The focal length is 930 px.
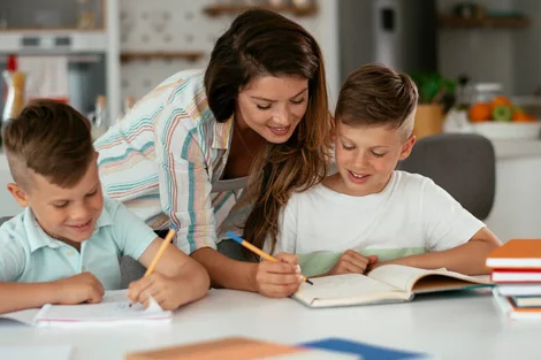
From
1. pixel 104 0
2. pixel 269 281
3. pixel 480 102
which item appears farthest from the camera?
pixel 104 0

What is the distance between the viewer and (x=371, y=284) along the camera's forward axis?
1441mm

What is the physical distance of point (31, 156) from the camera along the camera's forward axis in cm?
148

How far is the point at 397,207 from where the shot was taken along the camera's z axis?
1885mm

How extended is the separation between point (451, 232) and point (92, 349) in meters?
0.92

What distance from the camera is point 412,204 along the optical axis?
1889 millimetres

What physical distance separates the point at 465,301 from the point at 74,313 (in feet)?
1.87

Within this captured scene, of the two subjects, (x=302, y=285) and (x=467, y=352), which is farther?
(x=302, y=285)

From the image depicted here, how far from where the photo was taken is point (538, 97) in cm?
664

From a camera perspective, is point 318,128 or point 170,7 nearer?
point 318,128

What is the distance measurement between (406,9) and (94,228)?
16.5ft

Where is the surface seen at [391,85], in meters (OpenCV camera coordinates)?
(0.24, -0.19, 1.86)

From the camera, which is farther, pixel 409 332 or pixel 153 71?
pixel 153 71

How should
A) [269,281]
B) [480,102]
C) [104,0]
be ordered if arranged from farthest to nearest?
[104,0], [480,102], [269,281]

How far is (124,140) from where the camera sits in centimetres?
202

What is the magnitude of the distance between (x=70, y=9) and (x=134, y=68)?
0.55m

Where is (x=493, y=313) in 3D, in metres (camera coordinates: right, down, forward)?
(0.31, 0.19, 1.29)

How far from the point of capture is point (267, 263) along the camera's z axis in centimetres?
146

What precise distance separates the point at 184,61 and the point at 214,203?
418 cm

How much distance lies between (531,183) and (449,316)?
287cm

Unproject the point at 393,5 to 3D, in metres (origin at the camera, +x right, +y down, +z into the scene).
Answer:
(0.83, -1.19, 6.26)

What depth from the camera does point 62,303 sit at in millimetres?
1369

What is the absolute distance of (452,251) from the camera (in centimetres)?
171
